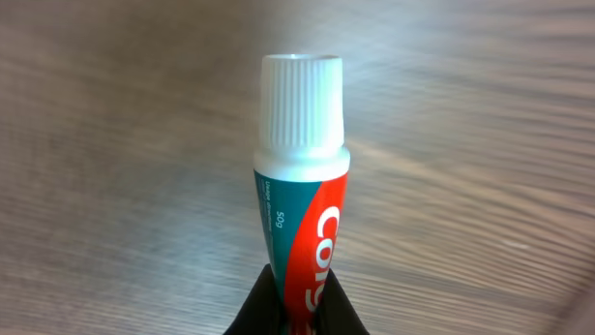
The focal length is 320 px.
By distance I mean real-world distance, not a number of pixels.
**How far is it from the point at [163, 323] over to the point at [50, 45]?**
16.3 centimetres

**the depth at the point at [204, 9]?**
14.2 centimetres

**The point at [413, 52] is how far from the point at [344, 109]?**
4.4 centimetres

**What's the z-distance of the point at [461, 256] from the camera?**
19.9 centimetres

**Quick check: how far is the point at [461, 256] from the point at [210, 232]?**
15.7 centimetres

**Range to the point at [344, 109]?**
16.2 centimetres

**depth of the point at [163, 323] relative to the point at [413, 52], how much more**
3.7 centimetres

